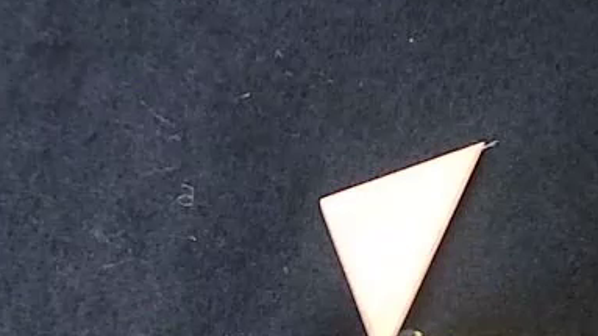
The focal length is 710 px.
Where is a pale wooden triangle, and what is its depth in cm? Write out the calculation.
Position in the image: (400, 227)
Edge pixels: (323, 197), (435, 252)
Size in the image = √((435 - 323)² + (252 - 197)²) = 125 px
Physical size ≈ 2.6 cm
Depth = focal length · physical size / size in the image = 710 · 2.6 / 125 = 14.8 cm
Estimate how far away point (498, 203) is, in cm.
15.1
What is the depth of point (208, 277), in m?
0.150
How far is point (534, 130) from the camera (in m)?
0.151
